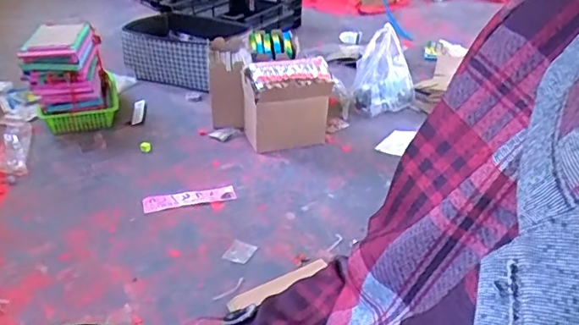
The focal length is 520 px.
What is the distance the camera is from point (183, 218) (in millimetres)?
1319

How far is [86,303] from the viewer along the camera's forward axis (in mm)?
1054

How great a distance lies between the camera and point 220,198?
1.38 m

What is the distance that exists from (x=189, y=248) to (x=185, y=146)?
1.547 ft

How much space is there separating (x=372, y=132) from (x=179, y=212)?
741 mm

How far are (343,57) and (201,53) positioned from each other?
28.70 inches

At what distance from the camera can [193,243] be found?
1.24 meters

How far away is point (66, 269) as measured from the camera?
1.12 metres

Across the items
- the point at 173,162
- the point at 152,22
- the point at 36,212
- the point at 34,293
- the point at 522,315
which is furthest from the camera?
the point at 152,22

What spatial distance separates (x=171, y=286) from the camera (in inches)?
43.39

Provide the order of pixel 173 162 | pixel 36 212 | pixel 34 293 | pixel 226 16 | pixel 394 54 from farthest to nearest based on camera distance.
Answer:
1. pixel 226 16
2. pixel 394 54
3. pixel 173 162
4. pixel 36 212
5. pixel 34 293

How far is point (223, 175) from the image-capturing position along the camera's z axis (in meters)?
1.47

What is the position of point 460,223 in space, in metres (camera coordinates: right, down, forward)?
(0.072, 0.025, 0.220)

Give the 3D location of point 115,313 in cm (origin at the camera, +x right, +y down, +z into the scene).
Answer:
(-34.5, 29.9, 103.7)

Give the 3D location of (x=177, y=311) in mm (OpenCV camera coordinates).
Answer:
(-222, 296, 1036)

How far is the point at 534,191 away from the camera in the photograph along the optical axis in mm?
162

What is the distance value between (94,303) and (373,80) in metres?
1.20

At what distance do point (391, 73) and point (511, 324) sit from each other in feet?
5.75

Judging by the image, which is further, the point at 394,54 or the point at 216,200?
the point at 394,54

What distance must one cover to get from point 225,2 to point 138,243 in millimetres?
1768

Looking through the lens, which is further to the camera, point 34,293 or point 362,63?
point 362,63

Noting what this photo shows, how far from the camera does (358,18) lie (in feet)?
9.32

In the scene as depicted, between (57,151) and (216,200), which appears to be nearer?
(216,200)
